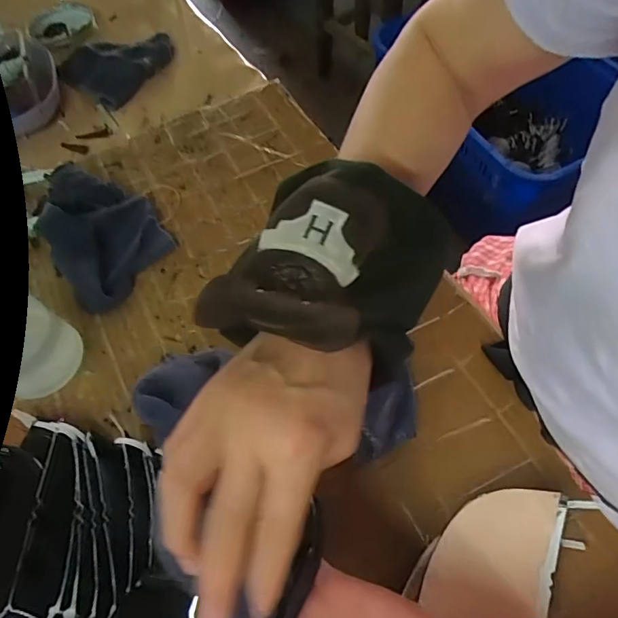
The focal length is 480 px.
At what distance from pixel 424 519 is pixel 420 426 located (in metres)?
0.06

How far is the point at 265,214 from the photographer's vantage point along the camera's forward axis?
452 mm

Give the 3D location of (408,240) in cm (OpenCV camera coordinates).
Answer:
(5.1, -3.5, 25.0)

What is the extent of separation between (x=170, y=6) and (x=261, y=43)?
50.66 inches

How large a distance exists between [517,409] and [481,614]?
5.35 inches

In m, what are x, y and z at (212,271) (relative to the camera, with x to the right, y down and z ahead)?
(-0.084, -0.032, 0.418)

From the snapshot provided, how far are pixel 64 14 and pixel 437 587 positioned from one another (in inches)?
29.09

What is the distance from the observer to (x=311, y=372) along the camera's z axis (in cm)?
21.7

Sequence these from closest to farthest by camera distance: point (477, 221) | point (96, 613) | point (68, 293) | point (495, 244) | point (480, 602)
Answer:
point (96, 613) < point (480, 602) < point (68, 293) < point (495, 244) < point (477, 221)

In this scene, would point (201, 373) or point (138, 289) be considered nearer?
point (201, 373)

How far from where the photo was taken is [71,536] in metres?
0.26

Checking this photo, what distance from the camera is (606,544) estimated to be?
310mm

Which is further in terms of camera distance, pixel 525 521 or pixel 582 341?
pixel 525 521

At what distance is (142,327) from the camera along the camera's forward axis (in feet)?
1.30

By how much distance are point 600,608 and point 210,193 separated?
0.43 meters

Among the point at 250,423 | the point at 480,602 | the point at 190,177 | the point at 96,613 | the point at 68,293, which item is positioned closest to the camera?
the point at 250,423

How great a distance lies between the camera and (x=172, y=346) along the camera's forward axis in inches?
15.36

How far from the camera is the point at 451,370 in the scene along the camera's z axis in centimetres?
36.8

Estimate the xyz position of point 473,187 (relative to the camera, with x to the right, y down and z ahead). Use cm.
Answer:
(37.0, -27.4, 108.8)

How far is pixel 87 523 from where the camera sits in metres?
0.26

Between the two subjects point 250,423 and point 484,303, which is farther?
point 484,303

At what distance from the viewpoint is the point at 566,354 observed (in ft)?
0.88

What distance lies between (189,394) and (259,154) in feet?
0.95
